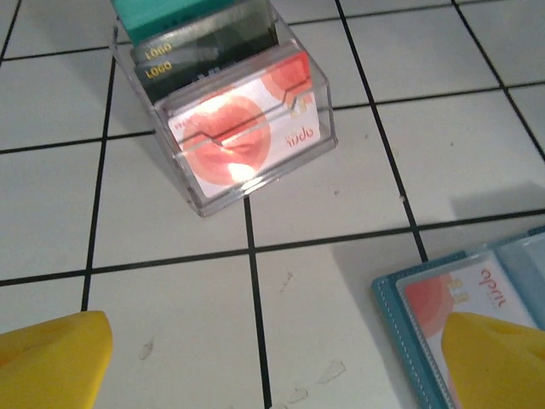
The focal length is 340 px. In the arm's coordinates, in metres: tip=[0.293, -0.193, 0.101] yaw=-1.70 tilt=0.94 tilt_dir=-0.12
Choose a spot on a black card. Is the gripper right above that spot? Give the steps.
Black card: at (204, 47)
Spot straight below the gripper: (276, 353)
Error right in the image ≈ -0.042 m
Error up in the image ≈ 0.163 m
Image right, in the arm's axes = (cos(yaw), sin(yaw)) = (cos(-1.70), sin(-1.70)) = (-0.129, -0.992)
Image up, in the arm's axes = (-sin(yaw), cos(yaw)) = (0.992, -0.129)
Move = error right · image right + error up · image up = -0.042 · (-0.129, -0.992) + 0.163 · (0.992, -0.129) = (0.167, 0.021) m
Target = tip + move = (0.293, -0.193) + (0.167, 0.021) = (0.460, -0.172) m
Length of the move = √(0.167² + 0.021²) = 0.168 m
Lined up (within 0.02 m)? 0.168 ≥ 0.02, so no
